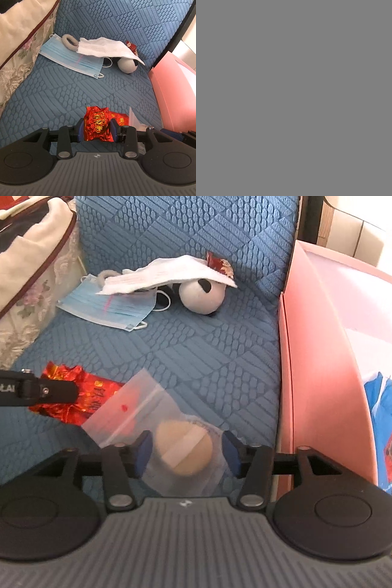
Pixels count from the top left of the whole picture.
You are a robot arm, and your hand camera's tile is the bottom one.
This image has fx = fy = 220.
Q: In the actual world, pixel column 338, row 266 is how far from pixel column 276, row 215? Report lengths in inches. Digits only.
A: 4.1
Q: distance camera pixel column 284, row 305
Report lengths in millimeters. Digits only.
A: 266
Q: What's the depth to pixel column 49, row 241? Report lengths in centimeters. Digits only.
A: 23.2
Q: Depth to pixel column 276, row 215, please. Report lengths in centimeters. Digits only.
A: 20.4
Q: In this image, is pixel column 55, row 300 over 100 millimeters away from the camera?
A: Yes
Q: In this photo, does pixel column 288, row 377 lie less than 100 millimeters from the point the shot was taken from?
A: No
